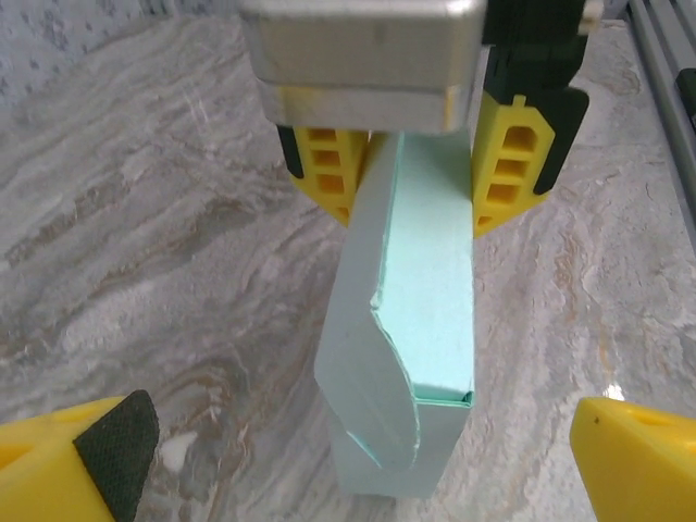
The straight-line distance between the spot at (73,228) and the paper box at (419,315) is 35.7 cm.
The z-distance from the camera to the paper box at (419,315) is 11.9 cm.
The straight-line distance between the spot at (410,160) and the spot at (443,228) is 3.3 cm.
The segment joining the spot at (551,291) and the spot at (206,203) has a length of 28.1 cm.
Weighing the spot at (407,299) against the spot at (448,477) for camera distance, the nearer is the spot at (407,299).
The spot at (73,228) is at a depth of 36.2 cm.
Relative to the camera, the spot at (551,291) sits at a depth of 28.0 cm.
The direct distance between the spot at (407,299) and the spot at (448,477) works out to 14.0 cm.
